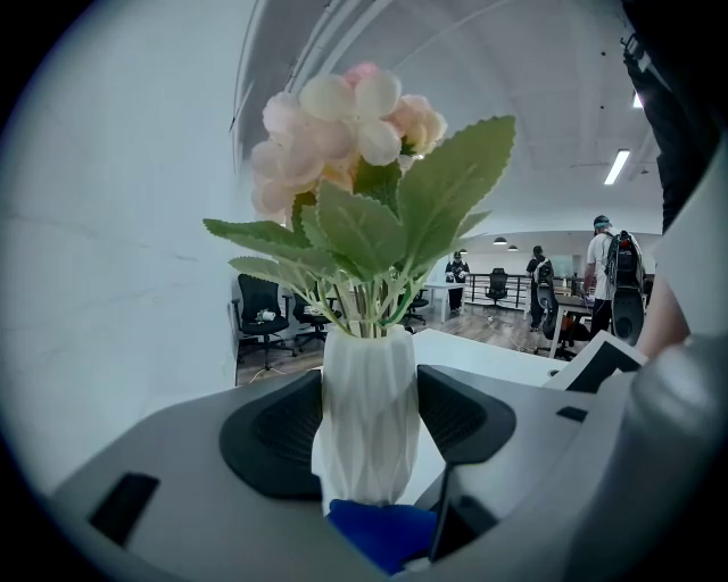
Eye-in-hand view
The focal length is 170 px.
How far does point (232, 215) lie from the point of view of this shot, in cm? 168.7 cm
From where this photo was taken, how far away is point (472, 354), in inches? 19.6 in
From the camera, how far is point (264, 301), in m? 2.012 m
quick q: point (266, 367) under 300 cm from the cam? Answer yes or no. yes
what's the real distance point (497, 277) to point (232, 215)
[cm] 577.4 cm
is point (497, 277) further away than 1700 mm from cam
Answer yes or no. yes
